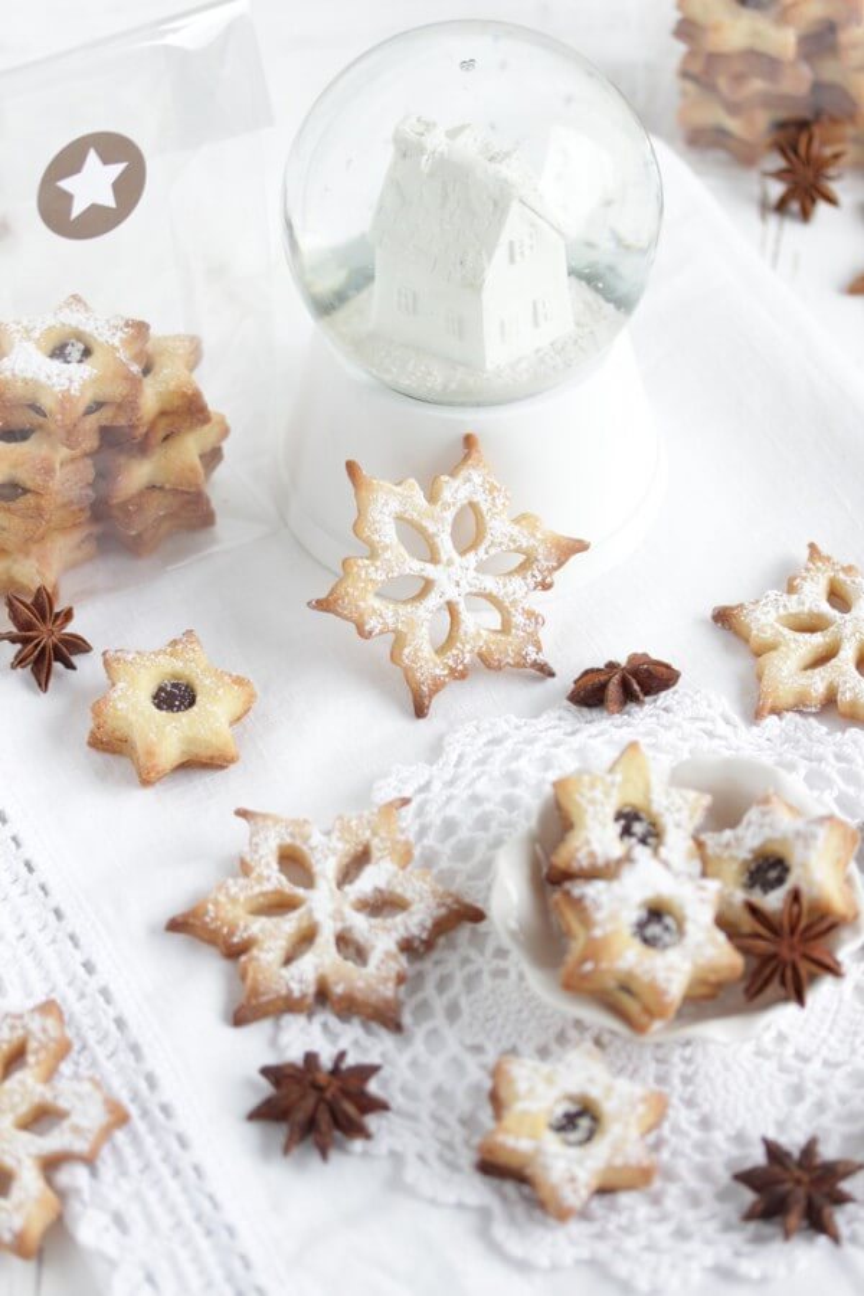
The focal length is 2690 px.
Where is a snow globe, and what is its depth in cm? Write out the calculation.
Pixel: (474, 281)
Edges: (457, 22), (569, 579)
Apparent size = sqrt((569 - 457)**2 + (579 - 22)**2) = 568 px
True size ~ 13.8 cm
Distance = focal length * true size / apparent size = 2690 * 13.8 / 568 = 65.4 cm
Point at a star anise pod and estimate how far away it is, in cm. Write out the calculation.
Pixel: (320, 1100)
Edges: (249, 1112), (389, 1105)
Apparent size = sqrt((389 - 249)**2 + (1112 - 1105)**2) = 140 px
True size ~ 3.0 cm
Distance = focal length * true size / apparent size = 2690 * 3.0 / 140 = 57.6 cm
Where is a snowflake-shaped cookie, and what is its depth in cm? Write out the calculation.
Pixel: (324, 916)
Edges: (172, 930), (480, 910)
Apparent size = sqrt((480 - 172)**2 + (930 - 910)**2) = 309 px
True size ~ 6.8 cm
Distance = focal length * true size / apparent size = 2690 * 6.8 / 309 = 59.2 cm
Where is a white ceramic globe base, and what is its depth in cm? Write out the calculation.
Pixel: (522, 447)
Edges: (285, 447), (663, 464)
Apparent size = sqrt((663 - 285)**2 + (464 - 447)**2) = 378 px
True size ~ 9.3 cm
Distance = focal length * true size / apparent size = 2690 * 9.3 / 378 = 66.2 cm
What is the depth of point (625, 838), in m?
0.572
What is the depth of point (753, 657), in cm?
65.6
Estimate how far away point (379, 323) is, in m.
0.648
